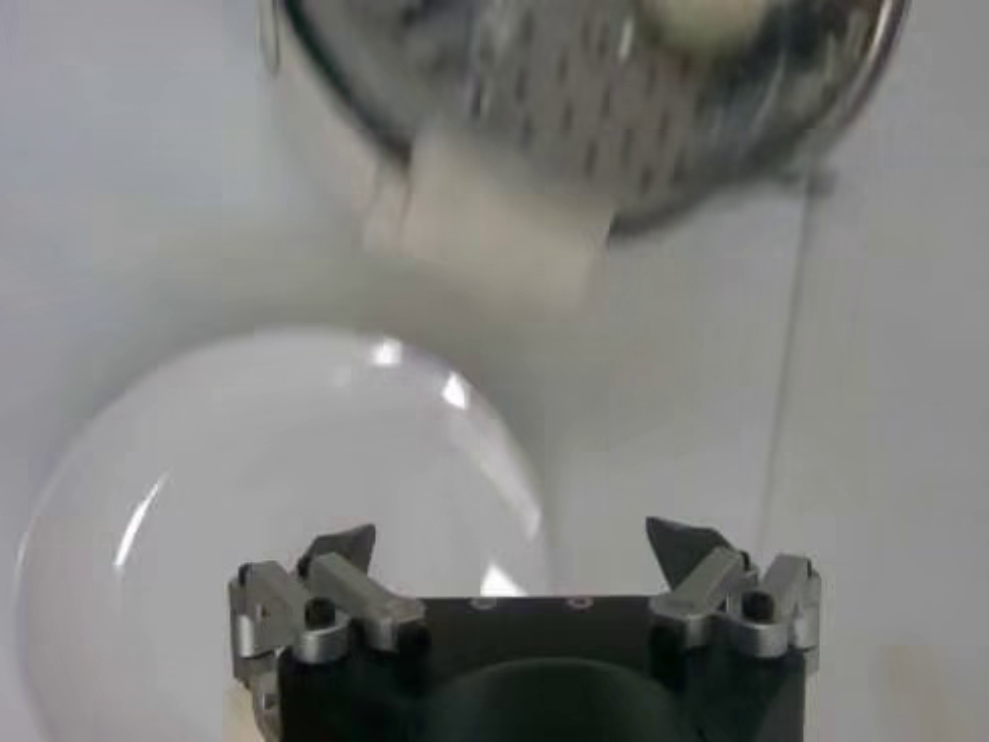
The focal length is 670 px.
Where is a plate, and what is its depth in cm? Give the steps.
Pixel: (241, 505)
Edges: (18, 640), (494, 411)
Apparent span = sqrt((494 - 18)^2 + (640 - 411)^2) = 528 px
True span ≈ 29.9 cm
Distance = focal length * true span / apparent span = 670 * 29.9 / 528 = 37.9 cm
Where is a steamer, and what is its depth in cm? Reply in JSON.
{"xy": [582, 83], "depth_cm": 32.6}
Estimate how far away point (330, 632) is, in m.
0.146
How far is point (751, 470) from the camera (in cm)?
53.9
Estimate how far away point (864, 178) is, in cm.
55.4
